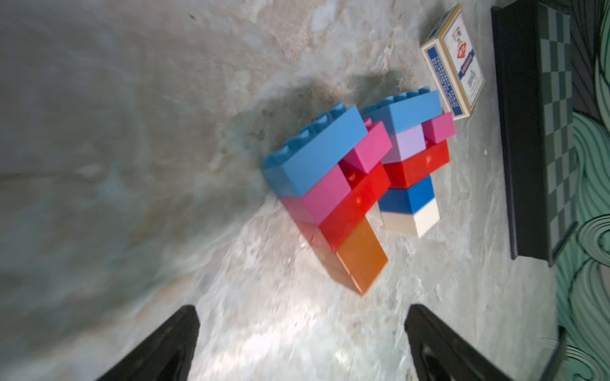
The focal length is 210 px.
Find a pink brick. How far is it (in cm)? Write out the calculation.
Location: (439, 127)
Opposite edges: (435, 118), (444, 140)
Apparent span = √((444 − 435)² + (140 − 118)²) = 24 px
Actual span ≈ 2.0 cm
Depth = focal length × actual span ÷ apparent span = 210 × 2.0 ÷ 24 = 17.5 cm
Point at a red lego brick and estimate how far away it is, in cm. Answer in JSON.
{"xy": [407, 172], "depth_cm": 16.3}
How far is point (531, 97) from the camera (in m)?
0.290
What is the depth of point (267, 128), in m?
0.140
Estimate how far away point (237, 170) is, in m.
0.131
